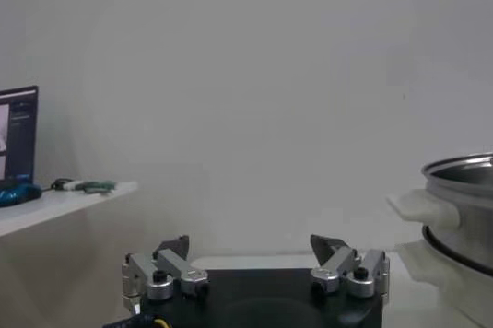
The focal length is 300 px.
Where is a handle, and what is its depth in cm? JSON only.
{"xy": [417, 205], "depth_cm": 29.0}
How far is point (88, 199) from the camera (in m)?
0.499
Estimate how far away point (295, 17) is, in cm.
63.1
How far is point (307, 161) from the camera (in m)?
0.666
